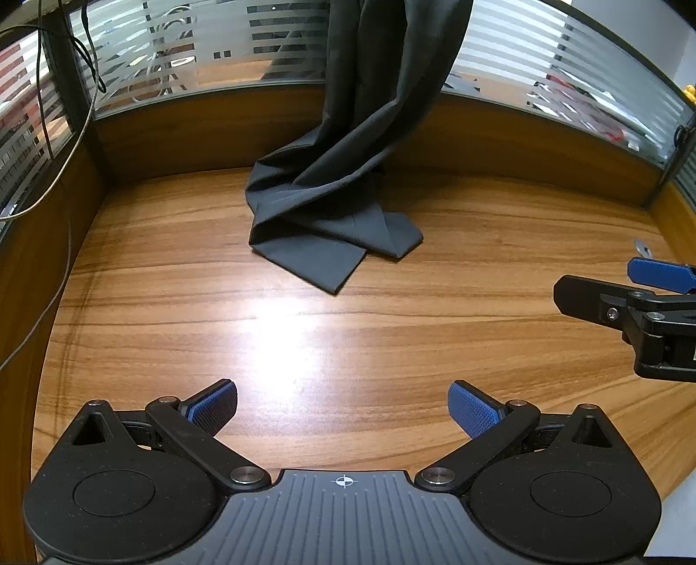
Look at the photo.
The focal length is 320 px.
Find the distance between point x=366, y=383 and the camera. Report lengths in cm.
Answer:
About 29.5 cm
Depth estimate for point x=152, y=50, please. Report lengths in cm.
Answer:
About 29.5 cm
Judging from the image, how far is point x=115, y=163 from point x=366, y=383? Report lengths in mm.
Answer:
About 528 mm
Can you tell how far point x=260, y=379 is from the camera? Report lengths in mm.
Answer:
About 287 mm
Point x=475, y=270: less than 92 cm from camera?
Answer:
Yes
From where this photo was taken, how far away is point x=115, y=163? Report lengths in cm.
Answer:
About 41.1 cm
